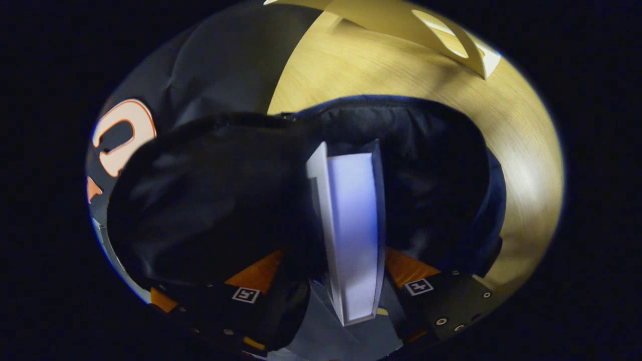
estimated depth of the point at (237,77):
29 cm
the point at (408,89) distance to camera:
15 cm
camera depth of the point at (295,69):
32 cm
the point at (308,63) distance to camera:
28 cm
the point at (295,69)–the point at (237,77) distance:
16 cm
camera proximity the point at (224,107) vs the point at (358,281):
the point at (358,281)
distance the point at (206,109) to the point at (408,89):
46 cm
